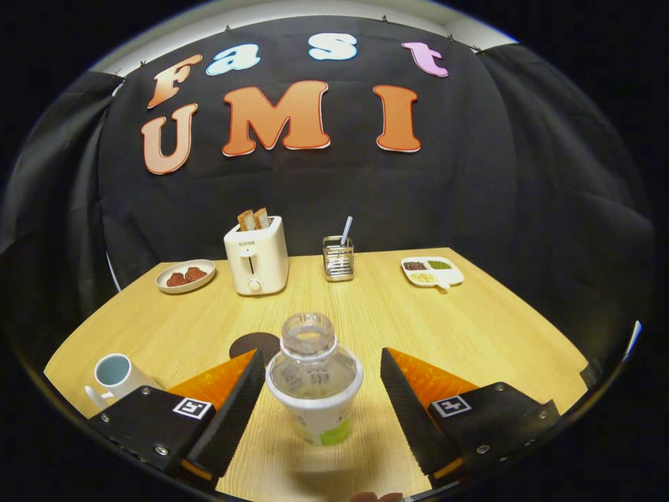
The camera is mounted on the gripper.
what is distance of pixel 166,236 to the camera
Round it. -> ~74 centimetres.
How far off is the table @ 486,328 from whoever took this picture? Round it. -> ~34 centimetres.
Looking at this photo, what's the depth of the uncapped bottle @ 313,381? Round it. -> ~11 centimetres.
Let me know the depth of pixel 307,410. Round it. -> ~11 centimetres.
